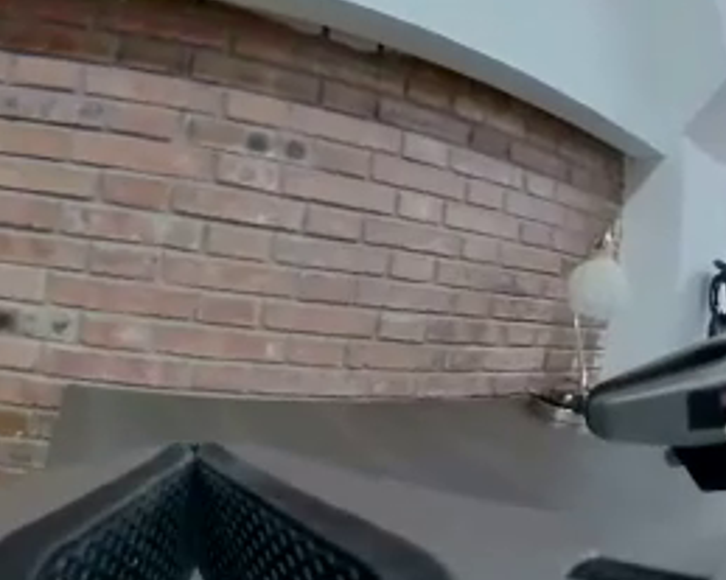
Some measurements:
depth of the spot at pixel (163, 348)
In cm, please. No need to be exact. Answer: 64 cm
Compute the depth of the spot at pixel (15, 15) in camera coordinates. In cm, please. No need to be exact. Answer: 43 cm
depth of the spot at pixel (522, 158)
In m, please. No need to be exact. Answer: 1.02 m
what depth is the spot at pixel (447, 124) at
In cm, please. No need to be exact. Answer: 89 cm
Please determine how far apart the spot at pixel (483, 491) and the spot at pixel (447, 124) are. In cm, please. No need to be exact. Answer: 68 cm
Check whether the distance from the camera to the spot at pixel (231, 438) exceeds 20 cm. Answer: yes
